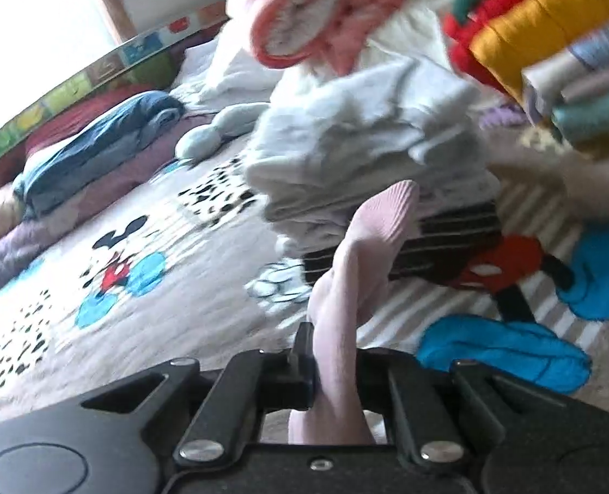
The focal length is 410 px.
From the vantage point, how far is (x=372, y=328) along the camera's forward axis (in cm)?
33.1

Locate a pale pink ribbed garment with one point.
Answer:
[365, 258]

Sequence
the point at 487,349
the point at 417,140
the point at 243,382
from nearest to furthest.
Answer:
the point at 243,382 < the point at 487,349 < the point at 417,140

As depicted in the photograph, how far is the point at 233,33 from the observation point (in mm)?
1151

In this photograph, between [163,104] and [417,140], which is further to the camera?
[163,104]

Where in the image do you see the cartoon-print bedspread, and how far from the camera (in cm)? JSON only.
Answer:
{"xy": [65, 285], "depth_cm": 70.3}

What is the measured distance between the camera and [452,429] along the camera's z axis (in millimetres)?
65

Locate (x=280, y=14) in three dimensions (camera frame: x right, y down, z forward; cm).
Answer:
(-5.1, -45.4, 70.0)

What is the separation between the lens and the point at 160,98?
43.77 inches

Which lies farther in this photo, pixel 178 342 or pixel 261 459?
pixel 178 342

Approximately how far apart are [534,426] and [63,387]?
1.768 feet

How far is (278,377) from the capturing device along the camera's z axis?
0.323 ft

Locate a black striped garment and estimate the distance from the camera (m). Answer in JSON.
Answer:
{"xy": [436, 242], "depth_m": 0.349}

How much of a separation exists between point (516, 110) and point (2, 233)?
4.376 ft

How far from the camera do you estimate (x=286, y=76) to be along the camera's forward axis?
36.16 inches

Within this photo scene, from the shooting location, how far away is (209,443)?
6.3 cm

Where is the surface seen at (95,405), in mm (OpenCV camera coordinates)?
(-45, 34, 74)

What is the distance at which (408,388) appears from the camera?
0.275ft

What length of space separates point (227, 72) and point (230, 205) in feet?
2.128

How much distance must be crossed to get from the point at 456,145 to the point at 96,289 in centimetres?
59.6
